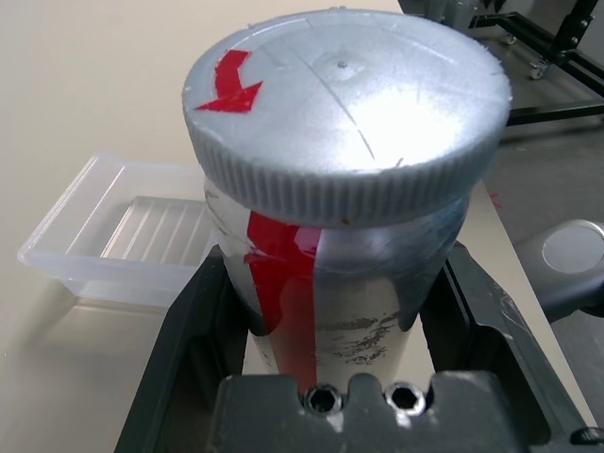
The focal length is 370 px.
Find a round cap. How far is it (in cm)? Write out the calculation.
Location: (332, 118)
Opposite edges: (185, 117), (507, 117)
Size in the image = 507 - 185 = 322 px
Physical size: about 5.7 cm
Distance = focal length * physical size / size in the image = 370 * 5.7 / 322 = 6.5 cm
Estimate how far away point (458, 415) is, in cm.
6.4
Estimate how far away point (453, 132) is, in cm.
6.1
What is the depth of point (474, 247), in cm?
25.1
